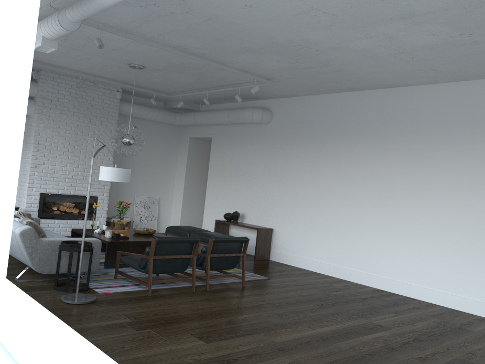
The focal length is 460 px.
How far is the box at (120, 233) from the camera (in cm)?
729.4
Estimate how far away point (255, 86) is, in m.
7.510
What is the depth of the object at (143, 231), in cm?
796.2
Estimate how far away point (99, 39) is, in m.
5.709
